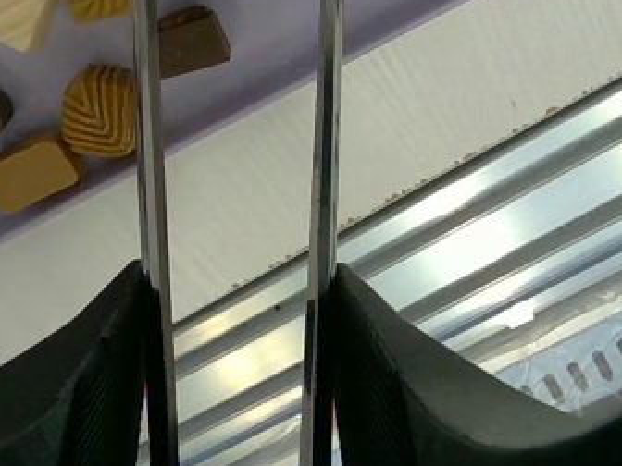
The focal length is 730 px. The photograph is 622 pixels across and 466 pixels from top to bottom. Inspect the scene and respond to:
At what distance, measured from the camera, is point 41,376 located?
0.089 m

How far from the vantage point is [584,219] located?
0.926 ft

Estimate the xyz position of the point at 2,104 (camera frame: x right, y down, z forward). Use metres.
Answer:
(-0.101, -0.042, 0.229)

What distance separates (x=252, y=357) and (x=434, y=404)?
22.4 cm

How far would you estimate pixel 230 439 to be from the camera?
32.0cm

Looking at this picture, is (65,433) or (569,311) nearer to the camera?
(65,433)

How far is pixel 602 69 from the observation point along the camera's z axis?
0.835 ft

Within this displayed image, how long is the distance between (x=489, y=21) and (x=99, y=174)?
0.141 m

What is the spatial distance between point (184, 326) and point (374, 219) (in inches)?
3.44

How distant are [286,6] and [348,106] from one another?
41mm

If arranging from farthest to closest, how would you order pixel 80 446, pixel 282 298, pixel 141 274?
pixel 282 298, pixel 141 274, pixel 80 446

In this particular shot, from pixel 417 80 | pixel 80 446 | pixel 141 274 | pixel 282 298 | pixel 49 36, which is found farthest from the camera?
pixel 282 298

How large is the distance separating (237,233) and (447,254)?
0.081 m

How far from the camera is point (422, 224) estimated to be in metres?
0.278

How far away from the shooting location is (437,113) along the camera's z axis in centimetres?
25.7

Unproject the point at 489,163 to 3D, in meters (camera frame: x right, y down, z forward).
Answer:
(0.064, -0.025, 0.268)

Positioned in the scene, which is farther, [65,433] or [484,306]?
[484,306]

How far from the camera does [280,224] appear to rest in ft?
0.894

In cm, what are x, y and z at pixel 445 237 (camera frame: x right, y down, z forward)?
(5.0, 0.1, 28.1)

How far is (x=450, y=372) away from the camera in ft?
0.313

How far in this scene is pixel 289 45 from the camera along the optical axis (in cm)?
23.8

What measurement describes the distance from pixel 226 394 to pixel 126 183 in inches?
4.12

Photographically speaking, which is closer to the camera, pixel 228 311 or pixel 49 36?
pixel 49 36
